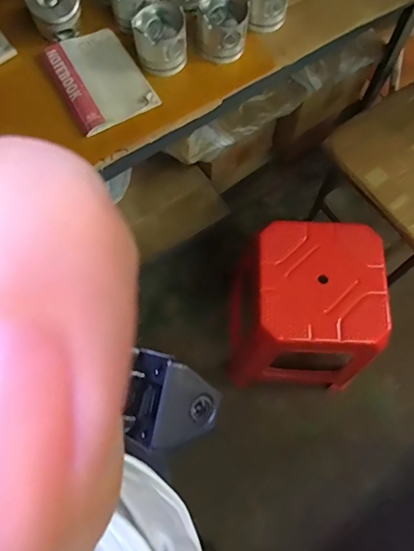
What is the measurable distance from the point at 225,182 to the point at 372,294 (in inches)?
23.70

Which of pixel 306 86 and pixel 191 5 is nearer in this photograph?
pixel 191 5

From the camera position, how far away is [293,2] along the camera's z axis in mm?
864

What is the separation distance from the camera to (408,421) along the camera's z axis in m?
1.347

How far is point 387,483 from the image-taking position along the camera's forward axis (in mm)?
1291

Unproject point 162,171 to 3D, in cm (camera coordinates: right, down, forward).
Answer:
(-13.0, -30.2, 126.6)

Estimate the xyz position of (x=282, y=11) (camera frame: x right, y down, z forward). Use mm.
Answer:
(143, -499, 812)

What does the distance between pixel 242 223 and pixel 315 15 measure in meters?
0.650

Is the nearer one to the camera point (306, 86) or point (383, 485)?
point (306, 86)

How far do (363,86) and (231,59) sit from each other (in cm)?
65.1

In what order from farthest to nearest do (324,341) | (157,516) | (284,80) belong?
(284,80) > (324,341) > (157,516)

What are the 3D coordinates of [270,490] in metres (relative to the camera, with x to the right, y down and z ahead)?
(0.179, 0.603, 1.258)

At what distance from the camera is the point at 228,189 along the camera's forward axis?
1.299 metres

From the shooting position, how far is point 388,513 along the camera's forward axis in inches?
49.10

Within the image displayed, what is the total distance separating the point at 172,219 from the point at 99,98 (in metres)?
0.515

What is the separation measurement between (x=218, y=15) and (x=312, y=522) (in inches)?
48.73

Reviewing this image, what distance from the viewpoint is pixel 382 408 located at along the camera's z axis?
1.382 m

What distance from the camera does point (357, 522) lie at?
123.2cm

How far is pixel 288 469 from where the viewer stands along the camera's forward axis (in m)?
1.296

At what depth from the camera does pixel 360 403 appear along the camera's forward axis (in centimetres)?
140.2

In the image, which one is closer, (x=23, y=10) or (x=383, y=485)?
(x=23, y=10)

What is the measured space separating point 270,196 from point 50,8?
85.3 cm

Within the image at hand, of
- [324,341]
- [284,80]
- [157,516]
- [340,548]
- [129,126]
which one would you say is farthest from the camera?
[340,548]
